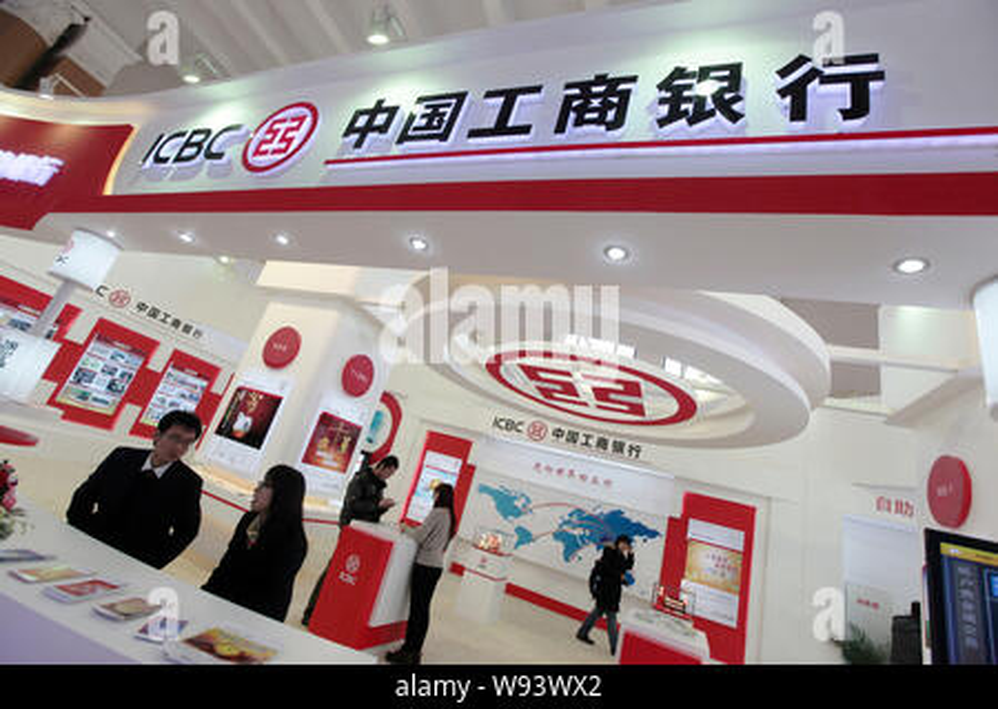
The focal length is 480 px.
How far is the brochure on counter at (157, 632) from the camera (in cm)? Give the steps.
Edges: (134, 635), (187, 624)
Actual size ≈ 16.1 cm
Apparent size = √((187 − 134)² + (635 − 624)²) = 54 px
Depth = focal length × actual size ÷ apparent size = 480 × 16.1 ÷ 54 = 143.1 cm
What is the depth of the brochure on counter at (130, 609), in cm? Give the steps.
Edges: (99, 615), (158, 604)
Actual size ≈ 18.8 cm
Apparent size = √((158 − 99)² + (615 − 604)²) = 60 px
Depth = focal length × actual size ÷ apparent size = 480 × 18.8 ÷ 60 = 150.4 cm
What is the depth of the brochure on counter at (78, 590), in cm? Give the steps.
Edges: (47, 597), (121, 583)
Actual size ≈ 24.2 cm
Apparent size = √((121 − 47)² + (597 − 583)²) = 75 px
Depth = focal length × actual size ÷ apparent size = 480 × 24.2 ÷ 75 = 154.9 cm
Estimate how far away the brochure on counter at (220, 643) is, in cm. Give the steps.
Edges: (163, 647), (275, 650)
Actual size ≈ 33.1 cm
Apparent size = √((275 − 163)² + (650 − 647)²) = 112 px
Depth = focal length × actual size ÷ apparent size = 480 × 33.1 ÷ 112 = 141.9 cm
